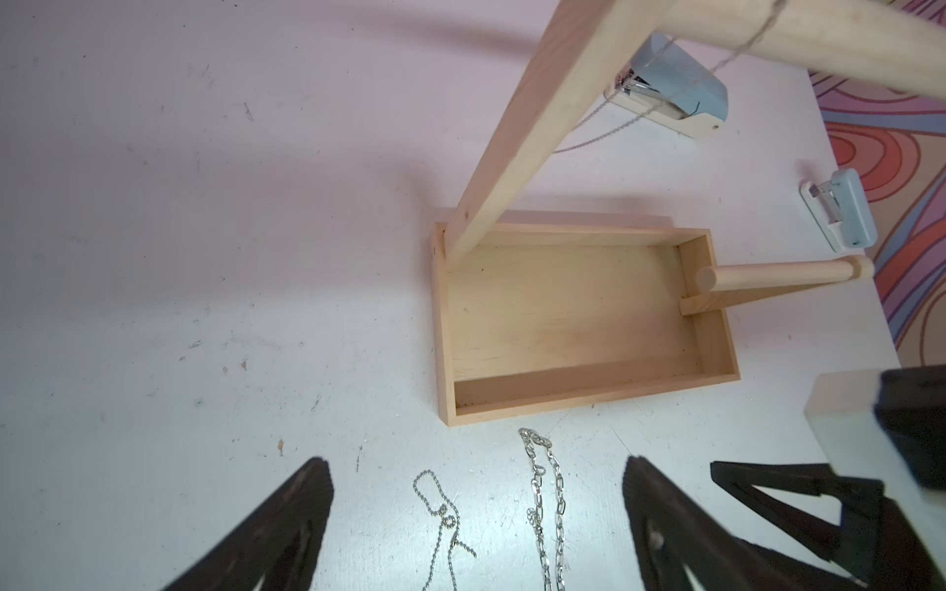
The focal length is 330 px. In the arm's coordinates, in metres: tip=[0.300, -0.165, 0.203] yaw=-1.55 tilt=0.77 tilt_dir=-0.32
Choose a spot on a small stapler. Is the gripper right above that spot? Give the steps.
Small stapler: pixel (671, 79)
Spot straight below the gripper: (404, 414)
Error right in the picture ≈ 0.269 m
Error up in the picture ≈ 0.325 m
Picture right, in the arm's axes = (cos(yaw), sin(yaw)) = (cos(-1.55), sin(-1.55)) = (0.021, -1.000)
Picture up, in the arm's axes = (-sin(yaw), cos(yaw)) = (1.000, 0.021)
Move = error right × picture right + error up × picture up = 0.269 × (0.021, -1.000) + 0.325 × (1.000, 0.021) = (0.331, -0.262) m
Target = tip + move = (0.300, -0.165) + (0.331, -0.262) = (0.631, -0.427) m
Distance to move = √(0.331² + (-0.262)²) = 0.422 m
Lined up (within 0.02 m)? 0.422 ≥ 0.02, so no
